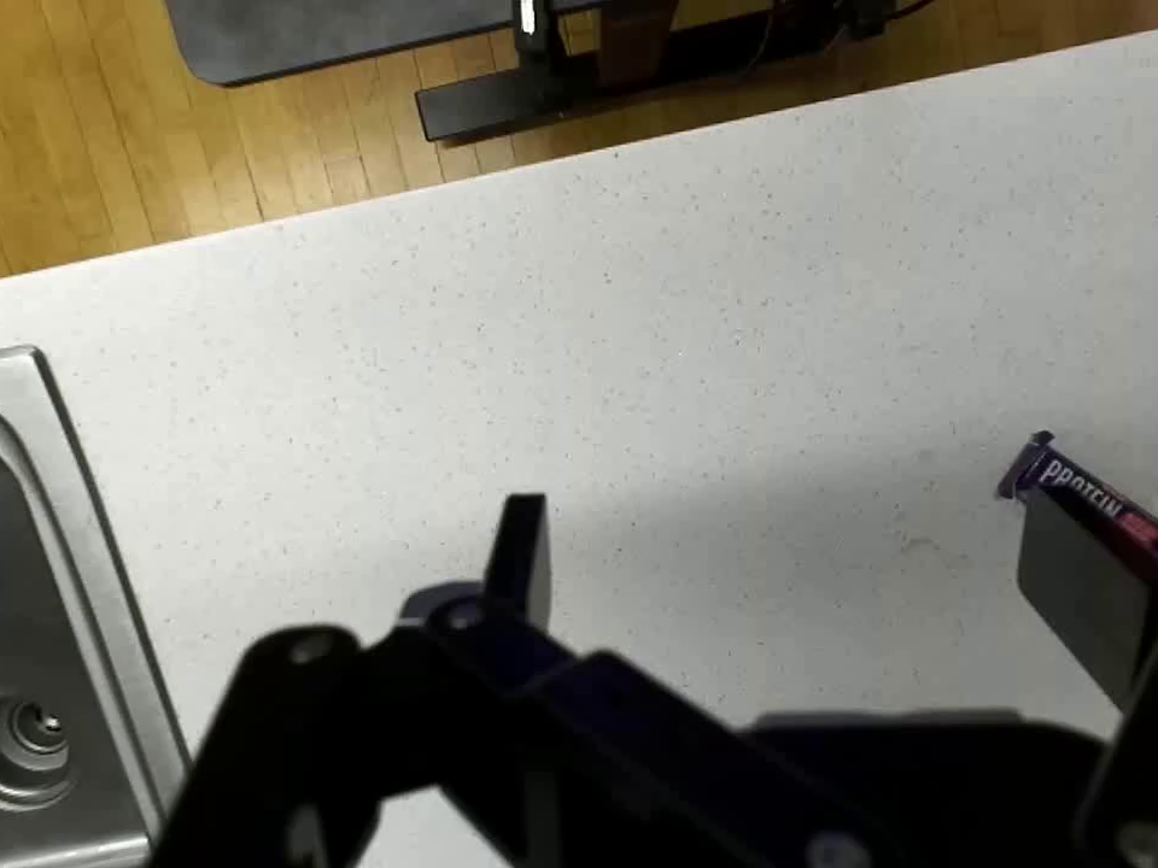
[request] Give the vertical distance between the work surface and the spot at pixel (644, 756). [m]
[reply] about 0.486 m
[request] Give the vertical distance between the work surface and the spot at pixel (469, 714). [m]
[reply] about 0.462 m
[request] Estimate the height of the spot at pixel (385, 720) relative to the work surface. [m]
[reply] about 0.461 m
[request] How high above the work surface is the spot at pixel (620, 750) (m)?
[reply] about 0.485 m
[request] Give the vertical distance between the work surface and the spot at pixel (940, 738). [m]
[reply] about 0.476 m
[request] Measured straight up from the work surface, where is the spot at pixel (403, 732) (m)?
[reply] about 0.460 m
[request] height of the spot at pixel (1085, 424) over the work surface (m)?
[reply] about 0.000 m
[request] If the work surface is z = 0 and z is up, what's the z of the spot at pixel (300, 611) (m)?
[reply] about 0.000 m
